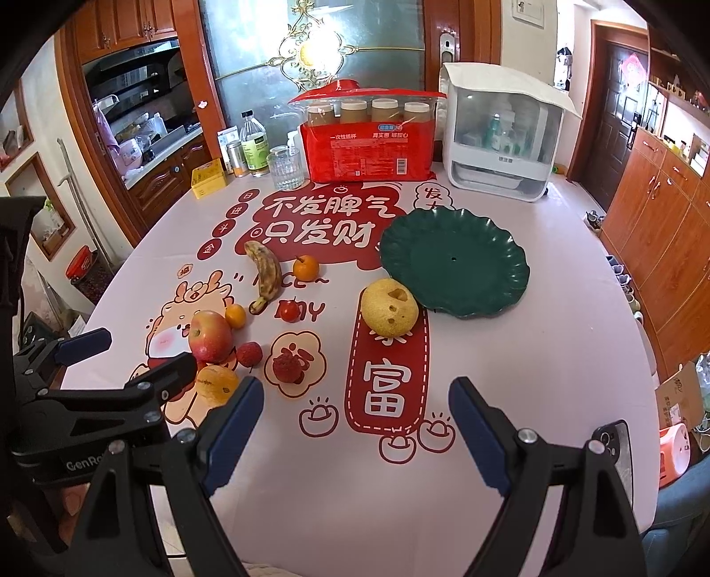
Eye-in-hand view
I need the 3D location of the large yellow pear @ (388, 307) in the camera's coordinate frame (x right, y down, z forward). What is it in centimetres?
(3.6, 0.2, 29.8)

